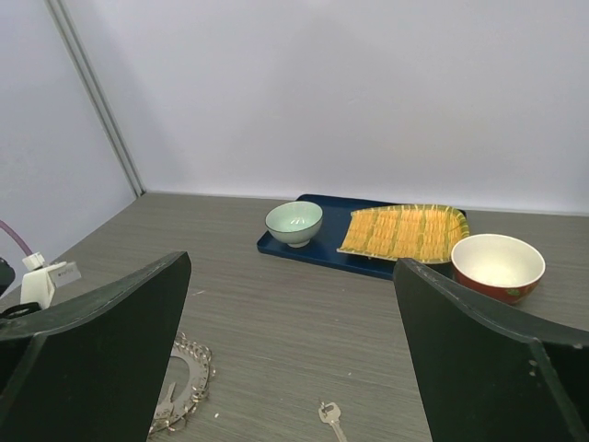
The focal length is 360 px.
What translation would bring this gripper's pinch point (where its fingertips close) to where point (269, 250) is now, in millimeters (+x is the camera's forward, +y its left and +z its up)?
(543, 48, -38)

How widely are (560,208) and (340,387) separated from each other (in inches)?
21.42

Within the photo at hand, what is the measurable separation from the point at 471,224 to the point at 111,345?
69.6cm

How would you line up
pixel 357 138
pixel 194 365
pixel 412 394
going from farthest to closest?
pixel 357 138, pixel 194 365, pixel 412 394

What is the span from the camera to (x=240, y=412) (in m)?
0.437

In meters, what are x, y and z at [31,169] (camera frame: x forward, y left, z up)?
(0.816, 0.604, 0.116)

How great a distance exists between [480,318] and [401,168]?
70.2 centimetres

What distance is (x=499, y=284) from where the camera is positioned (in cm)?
52.0

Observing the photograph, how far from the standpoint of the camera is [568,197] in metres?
0.657

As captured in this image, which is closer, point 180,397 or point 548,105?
point 180,397

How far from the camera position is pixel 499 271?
20.89 inches

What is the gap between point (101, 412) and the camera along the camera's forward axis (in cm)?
8.5

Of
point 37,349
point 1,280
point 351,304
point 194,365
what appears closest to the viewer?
point 37,349

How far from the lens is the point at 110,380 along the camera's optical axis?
0.089 meters

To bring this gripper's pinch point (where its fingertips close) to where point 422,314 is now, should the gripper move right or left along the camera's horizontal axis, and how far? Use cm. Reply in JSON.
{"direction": "right", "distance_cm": 4.4}

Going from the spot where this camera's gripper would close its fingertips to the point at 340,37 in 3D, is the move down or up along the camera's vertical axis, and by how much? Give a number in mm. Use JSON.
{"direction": "up", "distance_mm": 353}

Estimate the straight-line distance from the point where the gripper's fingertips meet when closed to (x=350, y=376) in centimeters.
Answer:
36.0

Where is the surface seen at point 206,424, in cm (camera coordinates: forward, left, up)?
(43.1, 10.8, -24.6)

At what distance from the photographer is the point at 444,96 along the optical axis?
64.4cm

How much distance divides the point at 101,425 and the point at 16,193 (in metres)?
0.914

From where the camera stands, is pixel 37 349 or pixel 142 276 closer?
pixel 37 349

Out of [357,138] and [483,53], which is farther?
[357,138]

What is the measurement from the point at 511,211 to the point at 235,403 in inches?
23.55

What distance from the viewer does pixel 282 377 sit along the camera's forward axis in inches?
18.44

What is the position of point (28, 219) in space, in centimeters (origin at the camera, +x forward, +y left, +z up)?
(81.6, 61.3, 0.2)

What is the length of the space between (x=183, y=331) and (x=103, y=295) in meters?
0.509

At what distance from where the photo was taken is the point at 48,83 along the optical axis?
2.741 ft
